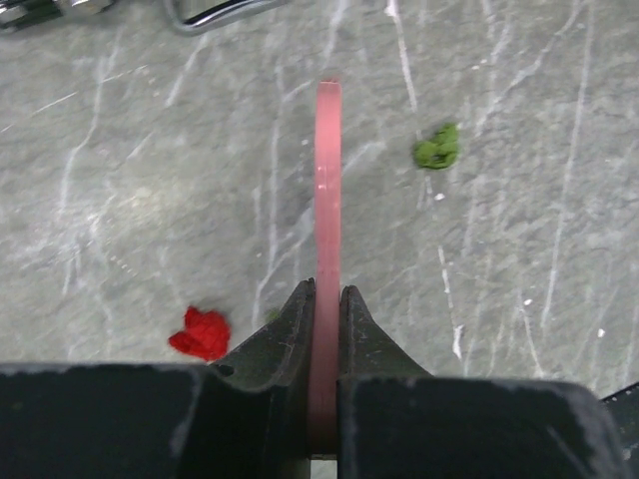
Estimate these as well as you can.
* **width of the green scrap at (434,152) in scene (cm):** 3
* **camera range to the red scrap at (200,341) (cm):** 30
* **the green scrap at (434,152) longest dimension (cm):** 4
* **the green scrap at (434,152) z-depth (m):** 0.35
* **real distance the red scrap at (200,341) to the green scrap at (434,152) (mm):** 233
